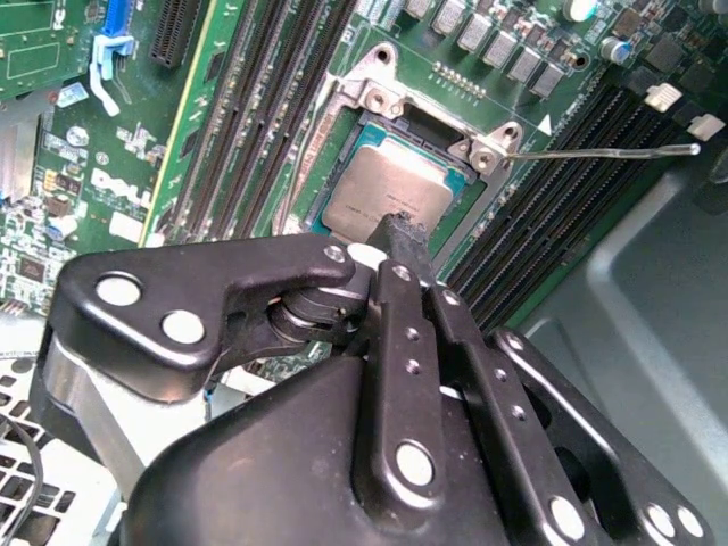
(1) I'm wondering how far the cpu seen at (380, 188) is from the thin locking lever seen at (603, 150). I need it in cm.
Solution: Approximately 7.8 centimeters.
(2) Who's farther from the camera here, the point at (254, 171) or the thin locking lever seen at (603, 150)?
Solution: That would be the point at (254, 171).
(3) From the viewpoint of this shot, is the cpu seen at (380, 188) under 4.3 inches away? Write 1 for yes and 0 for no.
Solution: 0
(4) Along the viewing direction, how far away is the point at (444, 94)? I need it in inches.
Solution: I'd say 6.4 inches.
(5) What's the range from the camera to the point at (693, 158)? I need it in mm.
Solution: I'd estimate 171 millimeters.
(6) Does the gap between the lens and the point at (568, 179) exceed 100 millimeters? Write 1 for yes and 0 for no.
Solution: 1
